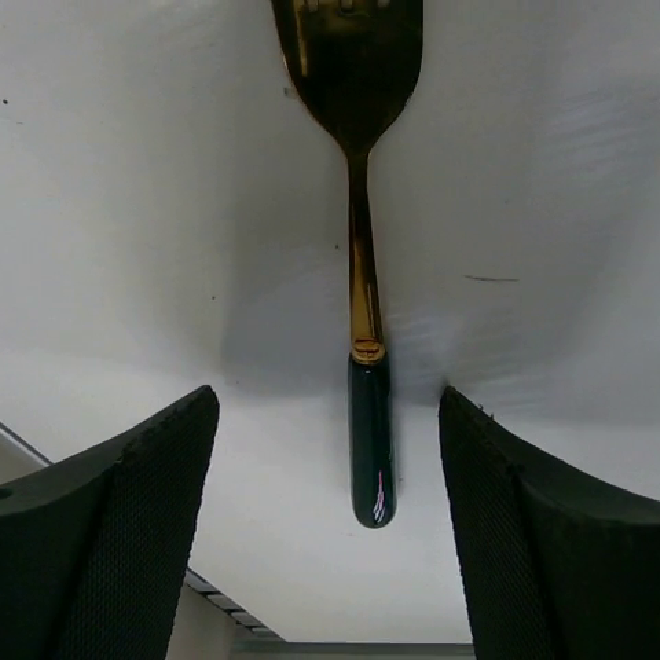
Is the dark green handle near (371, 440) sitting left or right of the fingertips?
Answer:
Right!
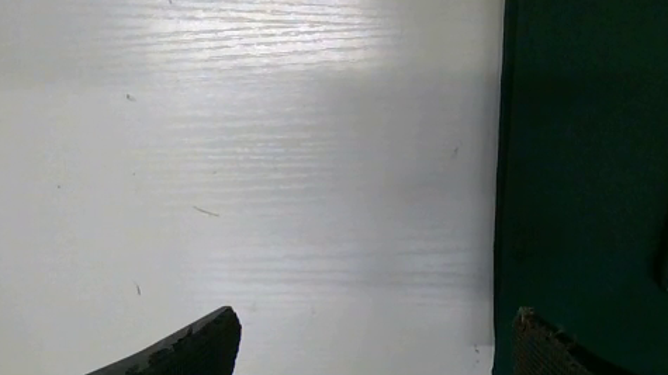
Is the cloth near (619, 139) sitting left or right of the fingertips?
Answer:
Right!
